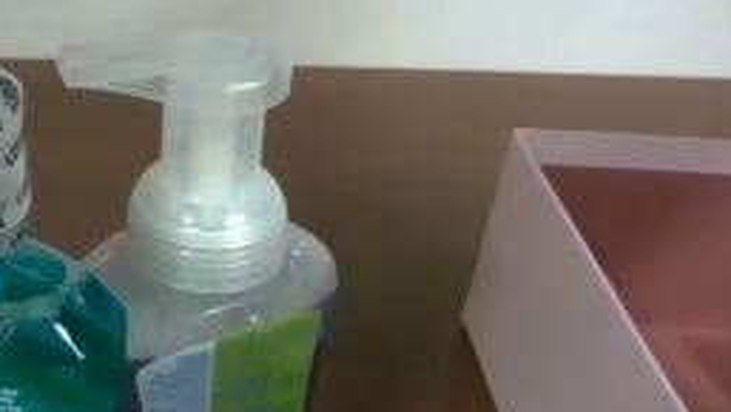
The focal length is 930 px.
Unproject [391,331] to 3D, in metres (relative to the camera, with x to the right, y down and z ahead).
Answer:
(0.009, 0.053, 0.406)

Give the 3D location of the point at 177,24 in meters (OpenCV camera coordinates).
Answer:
(-0.124, -0.121, 0.599)

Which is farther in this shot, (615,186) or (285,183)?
(285,183)

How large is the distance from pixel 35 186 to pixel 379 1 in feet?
0.896

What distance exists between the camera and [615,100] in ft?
2.126

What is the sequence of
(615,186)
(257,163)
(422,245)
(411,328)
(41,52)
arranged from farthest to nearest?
(41,52)
(422,245)
(411,328)
(615,186)
(257,163)

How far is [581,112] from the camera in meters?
0.623

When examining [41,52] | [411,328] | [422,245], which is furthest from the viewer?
[41,52]

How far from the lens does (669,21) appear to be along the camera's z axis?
67.6cm

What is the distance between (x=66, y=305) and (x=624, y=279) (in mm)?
285

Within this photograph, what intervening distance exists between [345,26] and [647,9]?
0.202 m

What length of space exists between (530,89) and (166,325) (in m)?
0.456

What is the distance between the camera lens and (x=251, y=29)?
24.15 inches

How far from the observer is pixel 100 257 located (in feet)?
0.794

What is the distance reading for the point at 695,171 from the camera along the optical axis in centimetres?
38.6

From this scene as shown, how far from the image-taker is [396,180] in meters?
0.515

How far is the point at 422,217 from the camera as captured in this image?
487 mm

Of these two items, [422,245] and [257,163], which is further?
[422,245]

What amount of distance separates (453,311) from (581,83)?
29.1cm

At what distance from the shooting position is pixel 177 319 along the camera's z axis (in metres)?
0.229

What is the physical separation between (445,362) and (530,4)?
1.084 feet

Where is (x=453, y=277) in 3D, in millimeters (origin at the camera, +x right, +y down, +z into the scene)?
(38, 33, 446)
